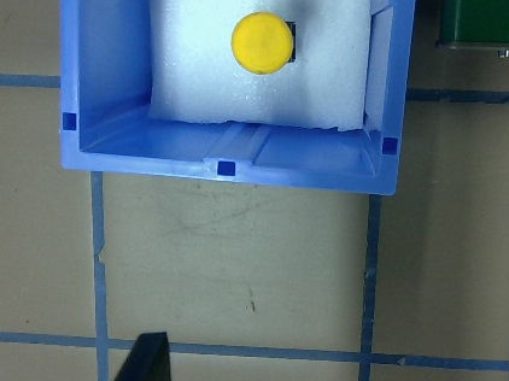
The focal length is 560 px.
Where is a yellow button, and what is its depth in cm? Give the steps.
Position in the image: (261, 42)
Opposite edges: (262, 12), (262, 74)
Apparent span = 74 - 12 = 62 px
Real span ≈ 3.8 cm
Depth = focal length · real span / apparent span = 560 · 3.8 / 62 = 34.3 cm
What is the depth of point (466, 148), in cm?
46.2
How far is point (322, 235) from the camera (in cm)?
48.2
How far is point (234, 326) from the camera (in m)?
0.502
